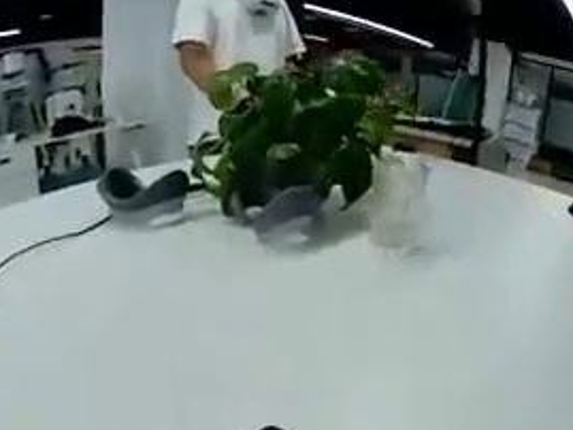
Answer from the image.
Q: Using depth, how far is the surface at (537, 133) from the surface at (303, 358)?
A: I'd say 270.1 in.
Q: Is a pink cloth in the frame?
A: no
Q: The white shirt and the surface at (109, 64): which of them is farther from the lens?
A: The surface at (109, 64), it's more distant.
